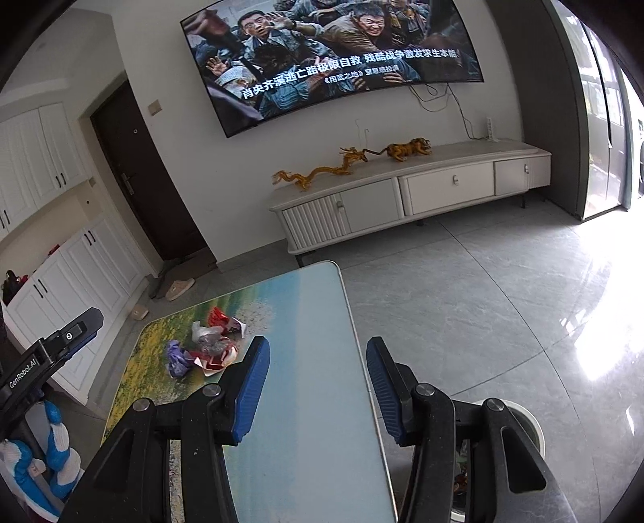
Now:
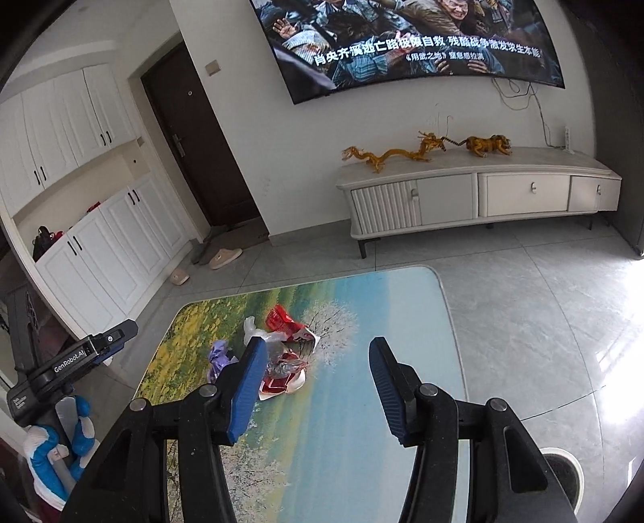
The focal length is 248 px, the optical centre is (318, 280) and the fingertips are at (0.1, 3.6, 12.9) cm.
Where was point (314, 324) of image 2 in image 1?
[243, 318]
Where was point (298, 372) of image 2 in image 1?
[230, 349]
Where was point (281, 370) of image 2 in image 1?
[216, 348]
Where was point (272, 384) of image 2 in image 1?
[212, 361]
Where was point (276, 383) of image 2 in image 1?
[215, 360]
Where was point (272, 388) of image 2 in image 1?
[213, 365]
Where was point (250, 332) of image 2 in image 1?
[196, 331]
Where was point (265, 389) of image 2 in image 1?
[208, 367]
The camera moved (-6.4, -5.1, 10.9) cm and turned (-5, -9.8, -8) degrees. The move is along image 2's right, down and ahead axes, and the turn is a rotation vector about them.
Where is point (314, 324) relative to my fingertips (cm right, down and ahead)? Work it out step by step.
Match in image 1: (243, 318)
Lens distortion: small
With the camera's turn undone = (243, 318) rotated by (5, 9.8, 8) degrees = (285, 288)
Shift in y = 288 − 324 = -36 px
Pixels from centre = 288 − 280 = 8 px
Depth = (focal length × move down − pixels from centre × move ahead) / shift = (248 × (-5.1) − 8 × 10.9) / (-36) = (-1264.8 − 87.2) / (-36) = -1352 / (-36) = 37.6 cm
Right of the camera = (x − centre x) × depth / focal length = (314 − 318) × 37.6 / 248 = -0.6 cm
Down from the camera = (y − centre y) × depth / focal length = (324 − 280) × 37.6 / 248 = 6.7 cm
From the fingertips = (right, down, depth) − fingertips = (-0.6, 6.7, 37.6) − (0.1, 3.6, 12.9) = (-0.7, 3.1, 24.7) cm
Between the fingers? no
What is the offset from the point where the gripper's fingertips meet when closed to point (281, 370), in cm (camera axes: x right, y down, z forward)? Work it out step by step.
Match in image 1: (216, 348)
Lens distortion: small
With the camera's turn undone = (216, 348) rotated by (5, 9.8, 8) degrees = (258, 311)
Shift in y = 311 − 370 = -59 px
Pixels from centre = 311 − 280 = 31 px
Depth = (focal length × move down − pixels from centre × move ahead) / shift = (248 × (-5.1) − 31 × 10.9) / (-59) = (-1264.8 − 337.9) / (-59) = -1602.7 / (-59) = 27.2 cm
Right of the camera ≈ -4.2 cm
Down from the camera ≈ 10.4 cm
From the fingertips = (right, down, depth) − fingertips = (-4.2, 10.4, 27.2) − (0.1, 3.6, 12.9) = (-4.3, 6.8, 14.3) cm
Between the fingers? no
